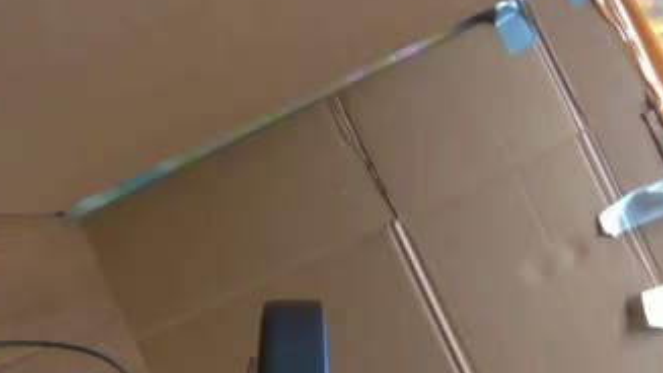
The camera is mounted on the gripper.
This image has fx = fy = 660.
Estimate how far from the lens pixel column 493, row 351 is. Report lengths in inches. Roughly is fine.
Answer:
39 in
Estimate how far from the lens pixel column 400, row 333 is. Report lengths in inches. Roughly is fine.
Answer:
39 in
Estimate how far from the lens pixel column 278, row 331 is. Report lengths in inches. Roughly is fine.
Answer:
3 in
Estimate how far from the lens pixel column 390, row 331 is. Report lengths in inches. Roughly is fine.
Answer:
39 in
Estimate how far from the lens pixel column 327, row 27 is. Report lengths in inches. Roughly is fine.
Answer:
28 in
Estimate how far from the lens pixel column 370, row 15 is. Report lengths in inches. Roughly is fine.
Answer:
29 in
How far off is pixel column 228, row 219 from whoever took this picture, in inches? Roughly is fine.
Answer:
40 in
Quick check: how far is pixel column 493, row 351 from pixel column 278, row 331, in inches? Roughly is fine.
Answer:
38 in
